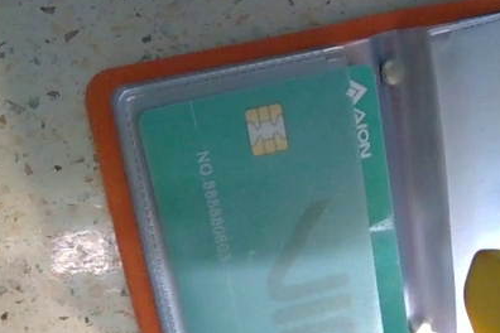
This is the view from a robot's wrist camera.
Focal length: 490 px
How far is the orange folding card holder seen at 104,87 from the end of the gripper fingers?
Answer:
0.051 meters
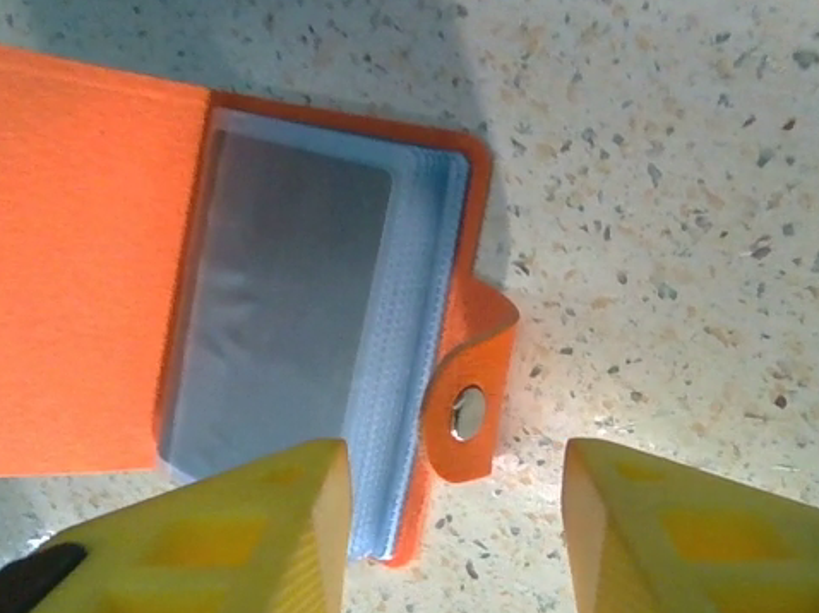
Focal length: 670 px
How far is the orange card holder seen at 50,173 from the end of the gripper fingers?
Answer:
0.115 meters
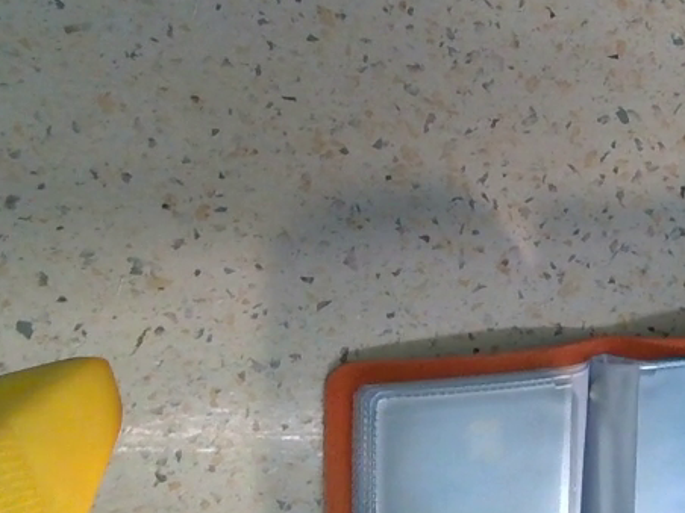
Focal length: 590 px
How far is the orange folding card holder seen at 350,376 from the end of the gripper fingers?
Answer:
0.059 meters
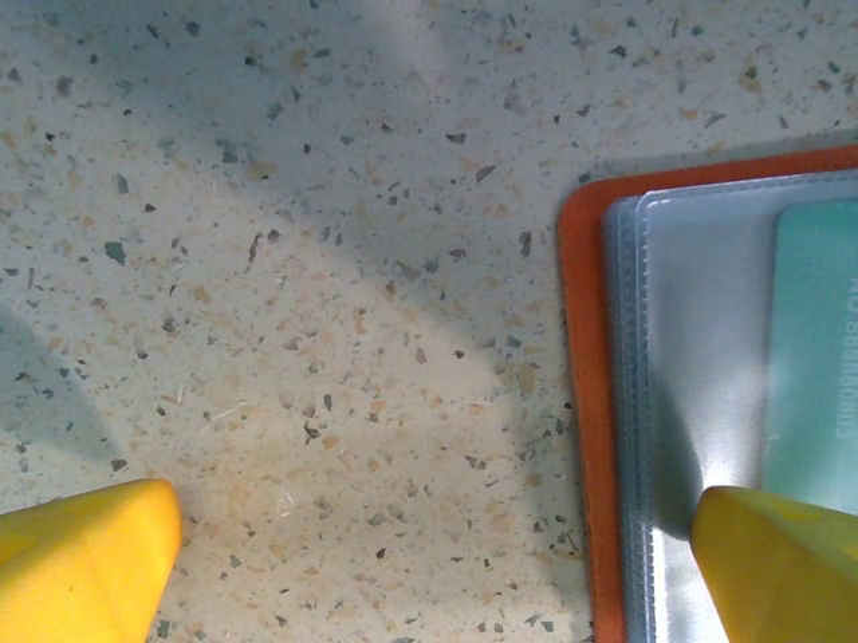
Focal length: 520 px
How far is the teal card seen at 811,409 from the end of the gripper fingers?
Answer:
0.068 meters
